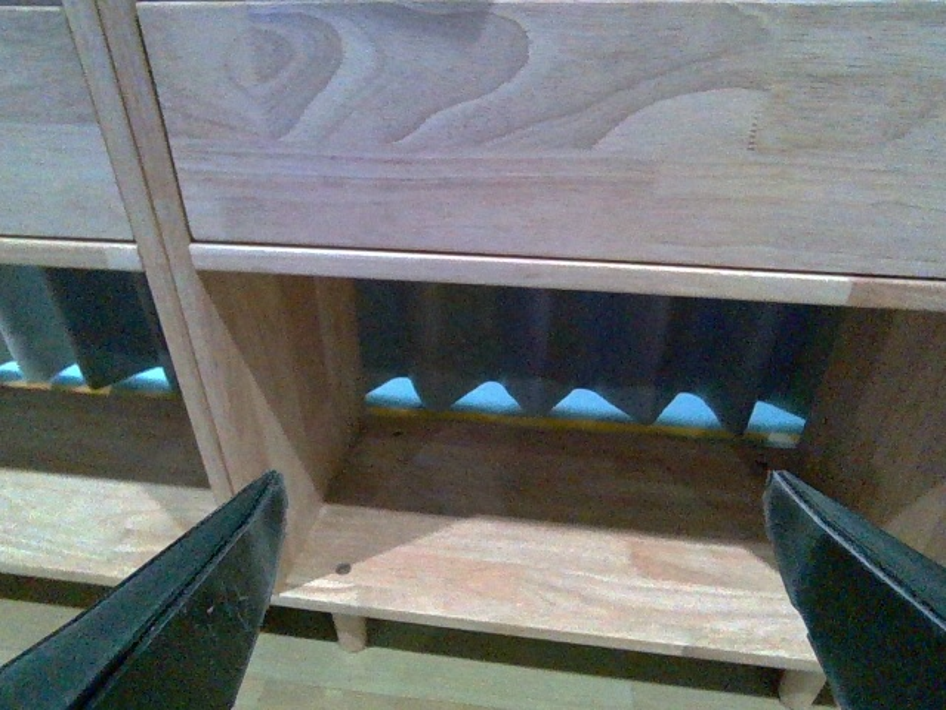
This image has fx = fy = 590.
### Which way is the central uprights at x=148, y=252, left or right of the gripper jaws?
left

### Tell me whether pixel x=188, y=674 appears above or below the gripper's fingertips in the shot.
below

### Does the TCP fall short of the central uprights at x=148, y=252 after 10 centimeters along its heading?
yep

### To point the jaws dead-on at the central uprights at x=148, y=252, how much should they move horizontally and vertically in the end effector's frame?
left 21.8 centimeters; down 5.8 centimeters

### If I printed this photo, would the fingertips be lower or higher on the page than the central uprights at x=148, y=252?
lower

